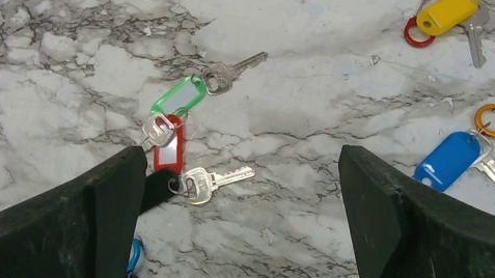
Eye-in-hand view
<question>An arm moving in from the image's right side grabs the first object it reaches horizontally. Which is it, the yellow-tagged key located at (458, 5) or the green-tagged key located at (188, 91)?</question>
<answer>the yellow-tagged key</answer>
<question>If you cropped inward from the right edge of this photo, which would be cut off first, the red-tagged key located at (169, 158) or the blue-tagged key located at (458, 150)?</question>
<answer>the blue-tagged key</answer>
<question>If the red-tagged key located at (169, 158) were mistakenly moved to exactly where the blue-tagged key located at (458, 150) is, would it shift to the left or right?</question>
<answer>right</answer>
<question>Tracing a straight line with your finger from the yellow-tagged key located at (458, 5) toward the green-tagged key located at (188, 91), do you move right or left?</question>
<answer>left</answer>
